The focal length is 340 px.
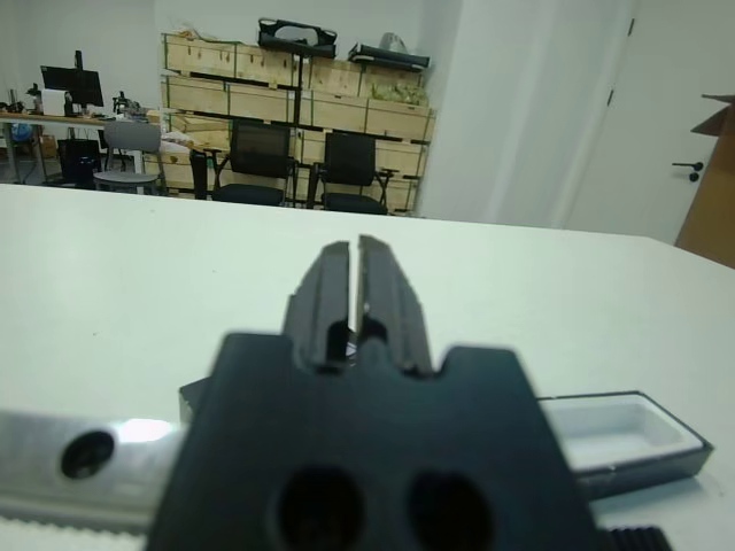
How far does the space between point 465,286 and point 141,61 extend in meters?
4.172

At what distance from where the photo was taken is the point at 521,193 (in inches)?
125.22

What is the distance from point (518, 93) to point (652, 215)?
1.425m

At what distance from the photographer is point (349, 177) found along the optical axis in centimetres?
298.2

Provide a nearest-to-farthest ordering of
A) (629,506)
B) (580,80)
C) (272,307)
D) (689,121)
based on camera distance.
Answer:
(629,506) < (272,307) < (689,121) < (580,80)

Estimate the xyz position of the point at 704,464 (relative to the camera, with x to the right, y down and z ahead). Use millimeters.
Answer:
(207, 109, 187)

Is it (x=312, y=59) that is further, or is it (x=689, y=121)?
(x=312, y=59)

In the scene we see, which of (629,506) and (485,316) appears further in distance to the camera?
(485,316)

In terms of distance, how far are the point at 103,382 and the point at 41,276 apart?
0.185 metres

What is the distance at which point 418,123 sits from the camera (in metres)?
3.298

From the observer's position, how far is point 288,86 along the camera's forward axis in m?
3.137

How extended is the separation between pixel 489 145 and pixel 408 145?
2.476 feet

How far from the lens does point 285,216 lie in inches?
24.01

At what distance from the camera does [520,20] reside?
2654 millimetres

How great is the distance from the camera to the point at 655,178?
2289 millimetres

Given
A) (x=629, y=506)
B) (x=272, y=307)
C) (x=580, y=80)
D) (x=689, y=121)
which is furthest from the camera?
(x=580, y=80)

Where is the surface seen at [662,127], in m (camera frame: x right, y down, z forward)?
(2.119, -1.021, 2.243)

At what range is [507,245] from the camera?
24.39 inches

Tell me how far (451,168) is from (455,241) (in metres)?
2.801

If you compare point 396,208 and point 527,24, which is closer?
point 527,24

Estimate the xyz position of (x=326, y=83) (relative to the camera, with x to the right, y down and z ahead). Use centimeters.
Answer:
(-22.5, -182.7, 317.2)

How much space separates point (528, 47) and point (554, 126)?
26.73 inches

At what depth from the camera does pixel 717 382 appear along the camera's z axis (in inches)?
11.06
